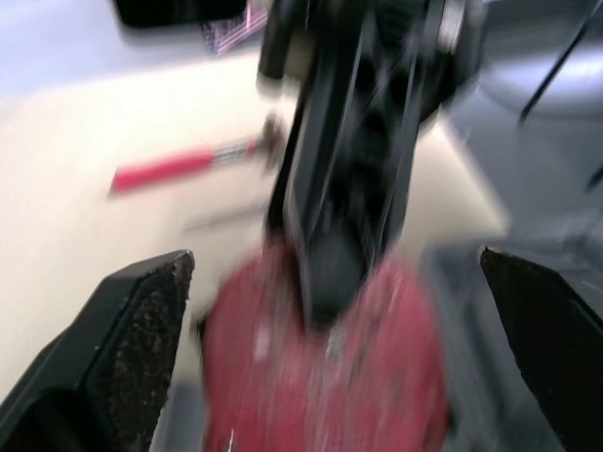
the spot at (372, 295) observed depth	9.4 cm.
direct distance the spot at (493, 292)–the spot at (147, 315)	7.6 cm.
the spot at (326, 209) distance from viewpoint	9.0 cm.
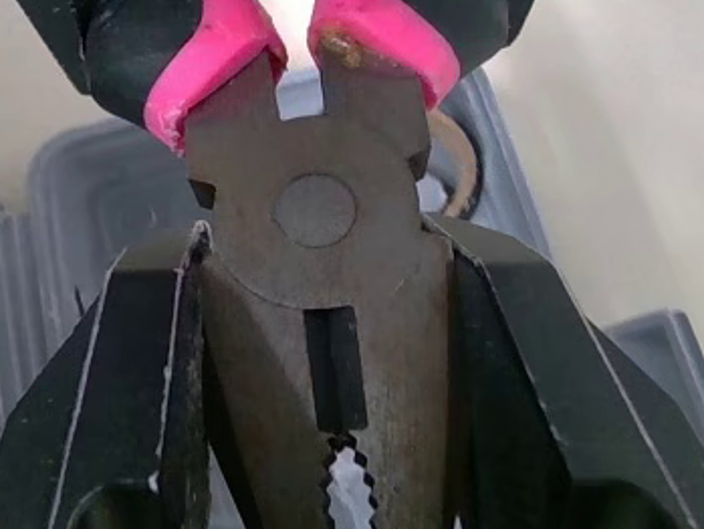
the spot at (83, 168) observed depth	19.2 cm.
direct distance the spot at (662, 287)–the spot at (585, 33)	7.3 cm.
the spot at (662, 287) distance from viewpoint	21.0 cm.
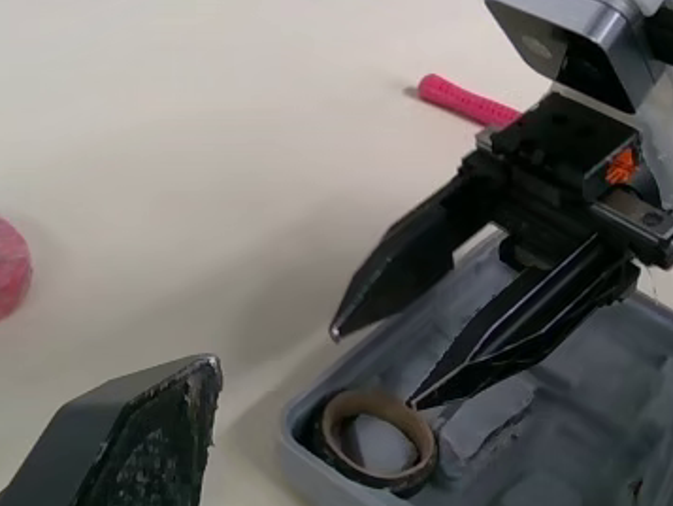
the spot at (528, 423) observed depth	25.8 cm.
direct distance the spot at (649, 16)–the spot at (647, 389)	16.6 cm.
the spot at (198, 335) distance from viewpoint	27.6 cm.
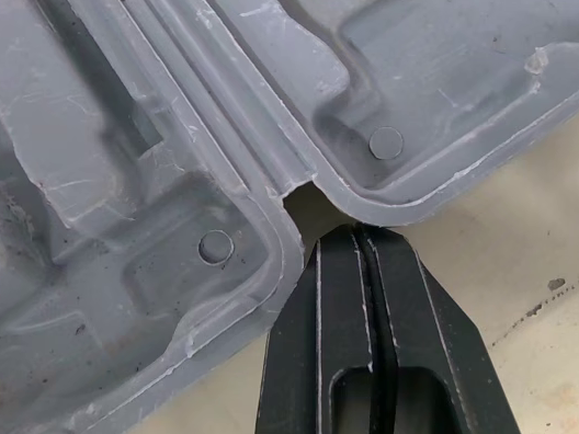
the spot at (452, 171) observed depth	7.9 cm.
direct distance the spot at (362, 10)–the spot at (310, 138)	4.1 cm.
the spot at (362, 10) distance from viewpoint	10.4 cm.
